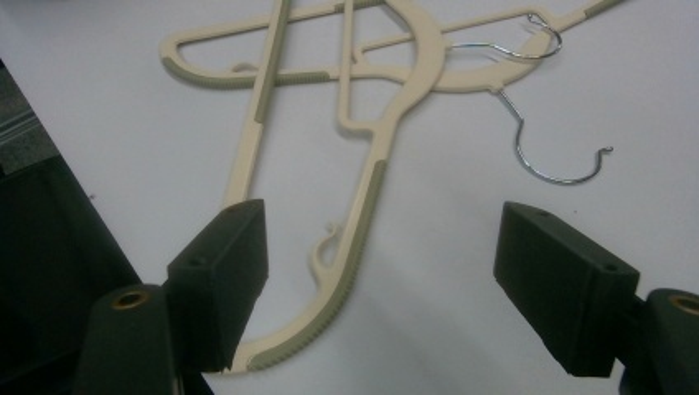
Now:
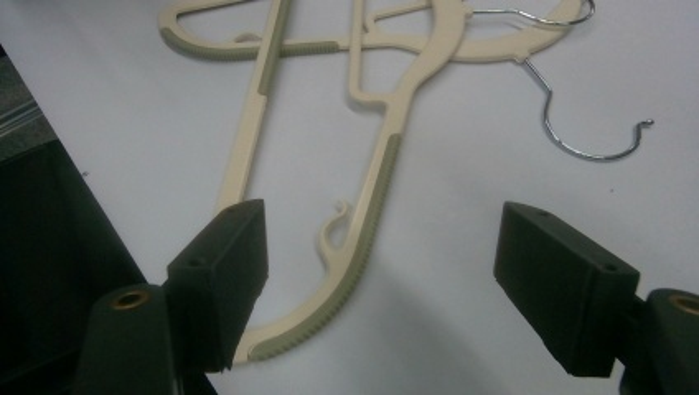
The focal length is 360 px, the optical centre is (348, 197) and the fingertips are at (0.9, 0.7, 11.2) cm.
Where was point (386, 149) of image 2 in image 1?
[372, 174]
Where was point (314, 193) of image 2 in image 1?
[306, 215]
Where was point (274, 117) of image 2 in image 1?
[269, 144]
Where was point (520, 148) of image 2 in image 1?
[494, 173]
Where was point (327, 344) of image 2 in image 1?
[321, 354]
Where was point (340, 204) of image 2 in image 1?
[331, 226]
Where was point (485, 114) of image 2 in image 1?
[463, 141]
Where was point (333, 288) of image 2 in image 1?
[325, 302]
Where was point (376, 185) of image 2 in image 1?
[364, 207]
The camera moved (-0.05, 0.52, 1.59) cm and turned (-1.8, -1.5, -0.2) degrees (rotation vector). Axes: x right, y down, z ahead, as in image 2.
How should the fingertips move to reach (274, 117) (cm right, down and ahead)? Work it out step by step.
Same point in image 1: (269, 144)
Lens distortion: small
Without the rotation = (269, 144) rotated by (1.8, 1.5, 0.2) degrees = (279, 132)
Disparity in y = 132 − 117 = 15 px
Pixels from centre = 132 − 197 = -65 px
Depth = (focal length × move down − pixels from centre × move ahead) ÷ disparity = (360 × 0.52 − (-65) × 1.59) ÷ 15 = (187.2 − (-103.35)) ÷ 15 = 290.55 ÷ 15 = 19.4 cm
Right of the camera = (x − centre x) × depth ÷ focal length = (274 − 348) × 19.4 ÷ 360 = -4.0 cm
Down from the camera = (y − centre y) × depth ÷ focal length = (117 − 197) × 19.4 ÷ 360 = -4.3 cm
Offset = (right, down, depth) − fingertips = (-4.0, -4.3, 19.4) − (0.9, 0.7, 11.2) = (-4.9, -5.0, 8.2) cm
If I closed now, would that point be between the fingertips? no
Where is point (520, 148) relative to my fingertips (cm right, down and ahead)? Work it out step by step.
Same point in image 1: (494, 173)
Lens distortion: small
Without the rotation = (494, 173) rotated by (1.8, 1.5, 0.2) degrees = (506, 162)
Disparity in x = 506 − 520 = -14 px
Pixels from centre = 506 − 348 = 158 px
Depth = (focal length × move right − pixels from centre × move ahead) ÷ disparity = (360 × (-0.05) − 158 × 1.59) ÷ (-14) = (-18 − 251.22) ÷ (-14) = -269.22 ÷ (-14) = 19.2 cm
Right of the camera = (x − centre x) × depth ÷ focal length = (520 − 348) × 19.2 ÷ 360 = 9.2 cm
Down from the camera = (y − centre y) × depth ÷ focal length = (148 − 197) × 19.2 ÷ 360 = -2.6 cm
Offset = (right, down, depth) − fingertips = (9.2, -2.6, 19.2) − (0.9, 0.7, 11.2) = (8.3, -3.3, 8.0) cm
If I closed now, would that point be between the fingertips? no
